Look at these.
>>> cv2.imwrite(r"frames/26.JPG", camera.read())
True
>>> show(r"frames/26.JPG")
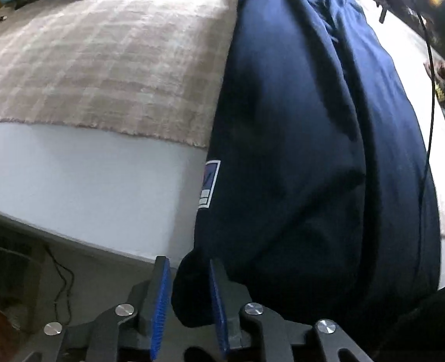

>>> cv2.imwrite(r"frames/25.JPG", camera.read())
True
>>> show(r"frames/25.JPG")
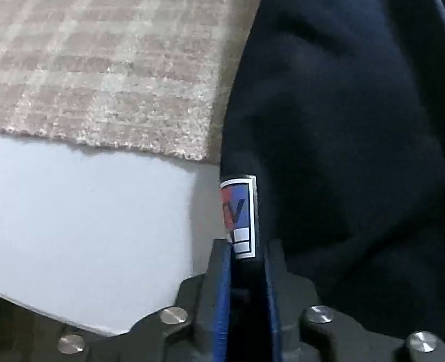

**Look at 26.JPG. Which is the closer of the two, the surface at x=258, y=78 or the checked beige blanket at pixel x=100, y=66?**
the surface at x=258, y=78

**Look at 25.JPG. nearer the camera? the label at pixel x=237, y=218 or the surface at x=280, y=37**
the label at pixel x=237, y=218

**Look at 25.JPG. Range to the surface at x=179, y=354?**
around 7.1 centimeters

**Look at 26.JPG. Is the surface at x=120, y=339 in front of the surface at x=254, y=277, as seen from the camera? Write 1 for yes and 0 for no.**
1

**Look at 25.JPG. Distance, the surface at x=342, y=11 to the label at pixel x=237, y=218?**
around 11.8 centimeters

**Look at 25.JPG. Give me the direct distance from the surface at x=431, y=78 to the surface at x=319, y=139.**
around 7.5 centimeters

